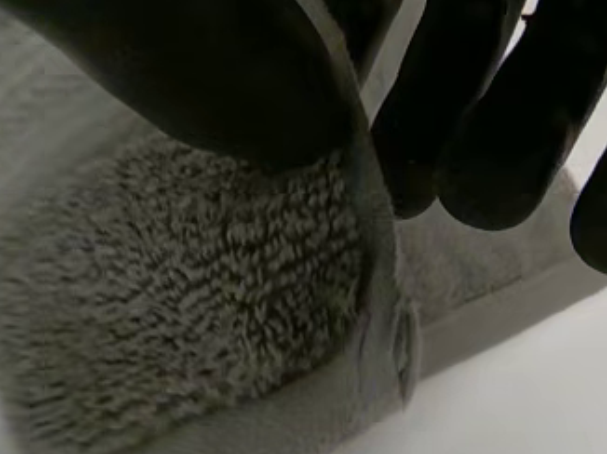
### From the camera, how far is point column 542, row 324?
about 12.0 inches

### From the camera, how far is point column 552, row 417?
about 11.2 inches

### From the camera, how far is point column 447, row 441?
about 10.1 inches

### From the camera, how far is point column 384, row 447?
about 9.7 inches

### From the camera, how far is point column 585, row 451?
about 11.2 inches

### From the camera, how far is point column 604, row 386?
about 12.1 inches

